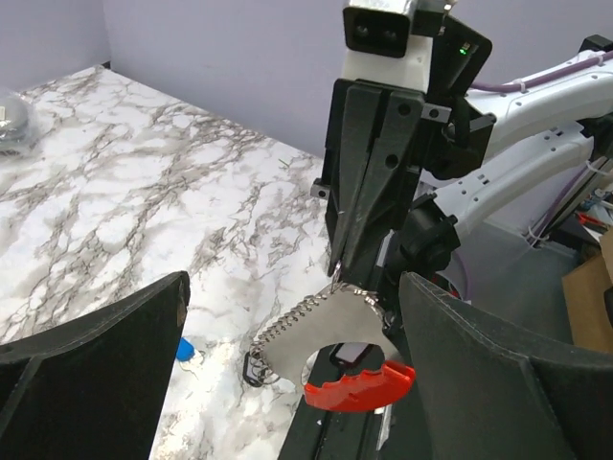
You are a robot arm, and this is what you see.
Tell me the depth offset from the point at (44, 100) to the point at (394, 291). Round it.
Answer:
Estimated -0.14m.
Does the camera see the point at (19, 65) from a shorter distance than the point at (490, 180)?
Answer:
no
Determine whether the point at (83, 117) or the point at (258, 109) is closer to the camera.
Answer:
the point at (83, 117)
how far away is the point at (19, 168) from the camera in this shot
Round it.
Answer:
Roughly 0.57m from the viewpoint.
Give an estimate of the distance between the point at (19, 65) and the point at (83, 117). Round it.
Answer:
Looks like 0.15m.
